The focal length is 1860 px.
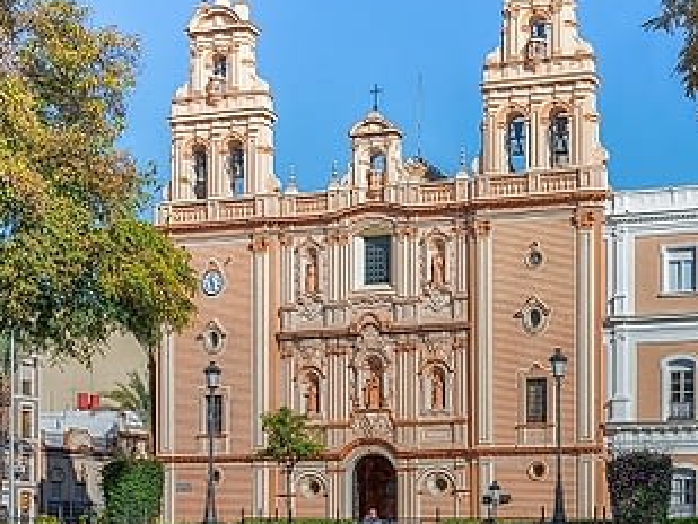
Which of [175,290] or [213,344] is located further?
[213,344]

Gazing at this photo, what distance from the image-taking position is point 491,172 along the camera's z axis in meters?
54.3

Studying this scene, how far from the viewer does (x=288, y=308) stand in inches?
2250

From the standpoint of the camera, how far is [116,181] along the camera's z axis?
110ft

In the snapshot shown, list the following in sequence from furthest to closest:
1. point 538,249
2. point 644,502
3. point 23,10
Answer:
point 538,249
point 644,502
point 23,10

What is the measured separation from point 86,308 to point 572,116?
2359 cm

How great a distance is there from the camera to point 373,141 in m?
56.9

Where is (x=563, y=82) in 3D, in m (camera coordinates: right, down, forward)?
(6.22, -5.21, 53.65)

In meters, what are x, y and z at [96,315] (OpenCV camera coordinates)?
(-4.51, 0.95, 33.37)

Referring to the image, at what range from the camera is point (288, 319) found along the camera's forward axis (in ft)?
187

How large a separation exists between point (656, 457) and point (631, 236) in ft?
36.5

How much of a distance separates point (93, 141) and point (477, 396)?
22.8m

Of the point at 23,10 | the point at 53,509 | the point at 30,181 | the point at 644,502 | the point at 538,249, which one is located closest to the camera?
the point at 30,181

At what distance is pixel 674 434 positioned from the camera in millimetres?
50984

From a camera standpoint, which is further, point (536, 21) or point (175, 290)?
point (536, 21)

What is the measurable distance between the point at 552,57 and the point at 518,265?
242 inches

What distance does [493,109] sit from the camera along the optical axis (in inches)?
2147

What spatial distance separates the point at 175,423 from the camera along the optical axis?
57.6 meters

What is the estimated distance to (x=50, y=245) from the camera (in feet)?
94.8

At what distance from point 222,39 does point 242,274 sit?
7592 mm

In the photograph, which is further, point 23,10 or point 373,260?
point 373,260

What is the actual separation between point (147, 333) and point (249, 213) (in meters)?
20.9

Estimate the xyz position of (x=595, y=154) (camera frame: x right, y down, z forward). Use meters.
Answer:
(7.04, -3.07, 52.88)
